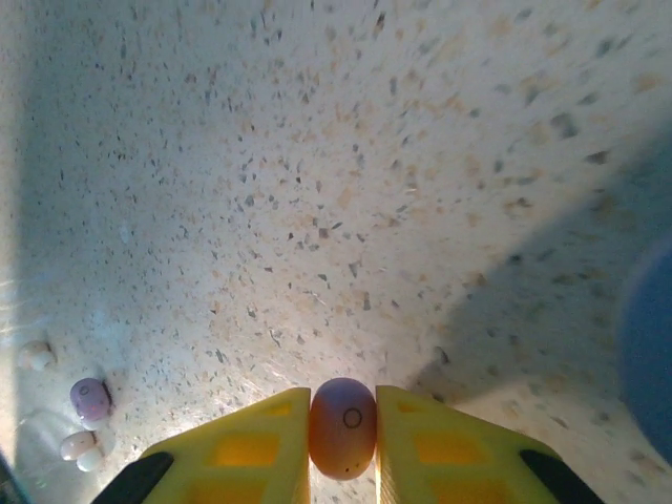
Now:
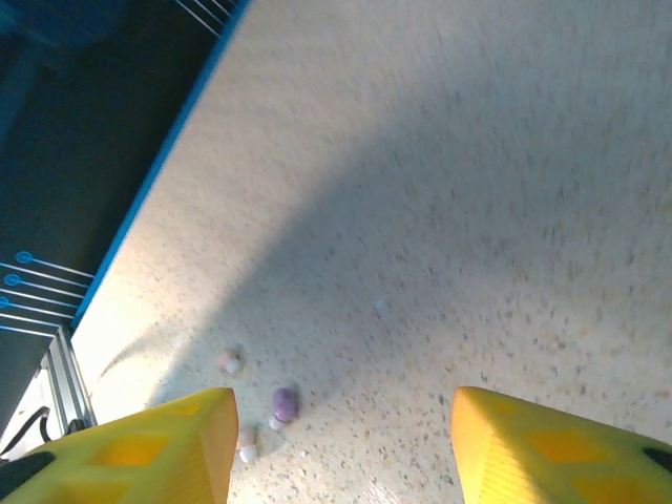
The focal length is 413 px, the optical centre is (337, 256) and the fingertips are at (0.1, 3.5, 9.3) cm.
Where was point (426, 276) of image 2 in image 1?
[152, 174]
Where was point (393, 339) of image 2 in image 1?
[152, 282]
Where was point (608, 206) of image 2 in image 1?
out of view
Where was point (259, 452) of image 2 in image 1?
[103, 452]
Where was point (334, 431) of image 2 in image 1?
[146, 417]
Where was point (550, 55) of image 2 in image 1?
out of view
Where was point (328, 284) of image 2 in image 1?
[75, 223]
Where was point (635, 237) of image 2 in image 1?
out of view
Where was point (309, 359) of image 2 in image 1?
[97, 332]
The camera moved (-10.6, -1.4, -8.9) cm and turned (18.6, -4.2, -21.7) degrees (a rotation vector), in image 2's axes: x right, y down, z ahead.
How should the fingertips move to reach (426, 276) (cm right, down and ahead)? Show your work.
Same point in image 1: (152, 174)
Lens distortion: small
With the camera's turn undone = (152, 174) rotated by (-18.6, 4.2, 21.7) degrees = (208, 253)
Shift in x = 208 - 426 = -218 px
Pixels from centre = 208 - 337 = -129 px
Depth = (focal length · move right - pixels from centre · move ahead) / shift = (413 · (-10.6) - (-129) · (-8.9)) / (-218) = (-4377.8 - 1148.1) / (-218) = -5525.9 / (-218) = 25.3 cm
Right of the camera = (x - centre x) · depth / focal length = (426 - 337) · 25.3 / 413 = 5.5 cm
Down from the camera = (y - centre y) · depth / focal length = (276 - 256) · 25.3 / 413 = 1.2 cm
From the fingertips = (right, down, depth) - fingertips = (5.5, 1.2, 25.3) - (0.1, 3.5, 9.3) = (5.4, -2.3, 16.0) cm
If I closed now, would that point be between the fingertips? no
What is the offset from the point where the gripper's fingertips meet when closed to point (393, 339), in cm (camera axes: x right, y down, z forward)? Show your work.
Same point in image 1: (152, 282)
Lens distortion: small
With the camera's turn undone = (152, 282) rotated by (-18.6, 4.2, 21.7) degrees = (157, 349)
Shift in x = 157 - 393 = -236 px
Pixels from centre = 157 - 337 = -180 px
Depth = (focal length · move right - pixels from centre · move ahead) / shift = (413 · (-10.6) - (-180) · (-8.9)) / (-236) = (-4377.8 - 1602) / (-236) = -5979.8 / (-236) = 25.3 cm
Right of the camera = (x - centre x) · depth / focal length = (393 - 337) · 25.3 / 413 = 3.4 cm
Down from the camera = (y - centre y) · depth / focal length = (339 - 256) · 25.3 / 413 = 5.1 cm
From the fingertips = (right, down, depth) - fingertips = (3.4, 5.1, 25.3) - (0.1, 3.5, 9.3) = (3.3, 1.6, 16.0) cm
If I closed now, would that point be between the fingertips? no
